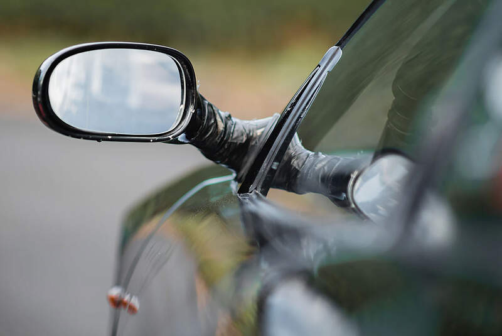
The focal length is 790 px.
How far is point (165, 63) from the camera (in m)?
0.925
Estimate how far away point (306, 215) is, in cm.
75.7
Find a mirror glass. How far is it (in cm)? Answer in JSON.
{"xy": [118, 92], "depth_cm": 93.7}
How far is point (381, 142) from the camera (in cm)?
75.7
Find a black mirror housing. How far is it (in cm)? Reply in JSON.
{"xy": [100, 136], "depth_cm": 90.5}
